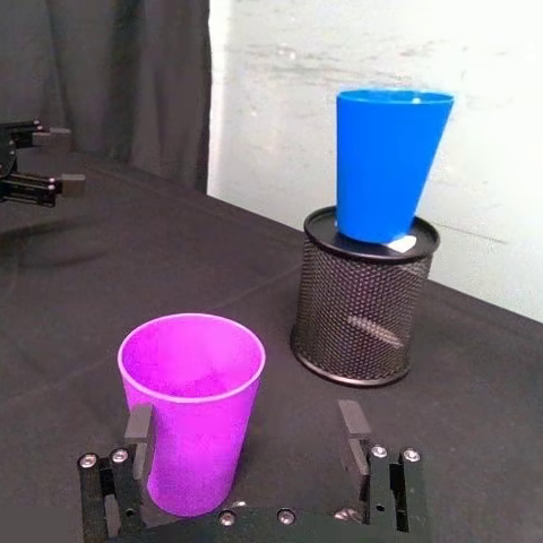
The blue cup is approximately 5.0 cm in width.
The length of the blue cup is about 9.2 cm.
